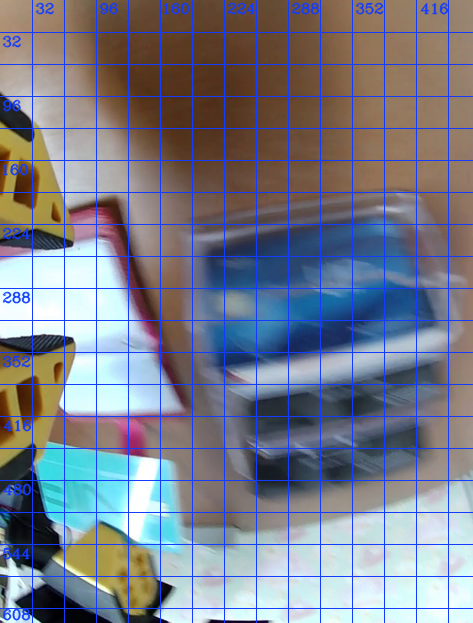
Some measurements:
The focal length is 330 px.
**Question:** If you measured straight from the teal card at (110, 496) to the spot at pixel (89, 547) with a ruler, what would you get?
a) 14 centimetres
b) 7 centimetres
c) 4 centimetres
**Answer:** c

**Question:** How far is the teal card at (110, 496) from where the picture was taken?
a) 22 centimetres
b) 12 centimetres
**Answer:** b

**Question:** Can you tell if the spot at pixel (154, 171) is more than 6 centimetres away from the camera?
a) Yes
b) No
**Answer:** a

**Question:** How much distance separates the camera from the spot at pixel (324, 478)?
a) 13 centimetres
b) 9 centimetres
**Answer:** a

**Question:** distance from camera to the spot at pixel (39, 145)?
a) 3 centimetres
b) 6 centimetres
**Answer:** b

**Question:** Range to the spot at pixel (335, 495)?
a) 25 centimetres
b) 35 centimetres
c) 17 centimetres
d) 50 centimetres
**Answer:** b

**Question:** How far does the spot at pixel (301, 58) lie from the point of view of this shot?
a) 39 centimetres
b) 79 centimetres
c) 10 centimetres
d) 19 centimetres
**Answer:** c

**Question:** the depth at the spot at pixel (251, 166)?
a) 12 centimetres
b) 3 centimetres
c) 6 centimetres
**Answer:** a

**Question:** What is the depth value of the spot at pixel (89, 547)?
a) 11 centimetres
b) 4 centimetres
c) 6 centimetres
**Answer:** a

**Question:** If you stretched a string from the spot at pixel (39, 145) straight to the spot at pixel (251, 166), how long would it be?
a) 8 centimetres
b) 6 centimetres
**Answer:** a

